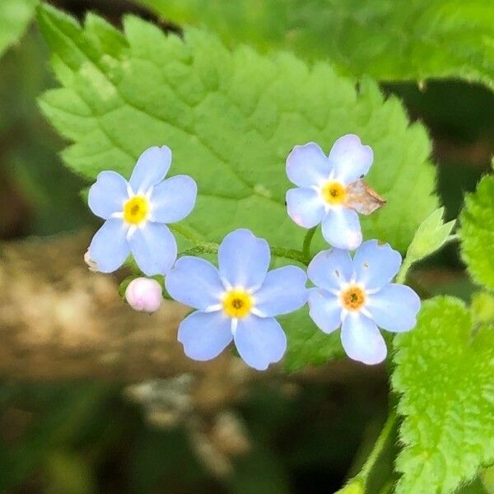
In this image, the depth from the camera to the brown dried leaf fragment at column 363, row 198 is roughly 7.6 cm.
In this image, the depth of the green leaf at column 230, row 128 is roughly 9.1 cm.
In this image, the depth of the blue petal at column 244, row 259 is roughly 7.3 cm.
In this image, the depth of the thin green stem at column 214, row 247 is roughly 7.7 cm.
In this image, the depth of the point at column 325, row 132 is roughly 9.2 cm.
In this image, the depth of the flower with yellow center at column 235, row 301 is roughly 7.3 cm.
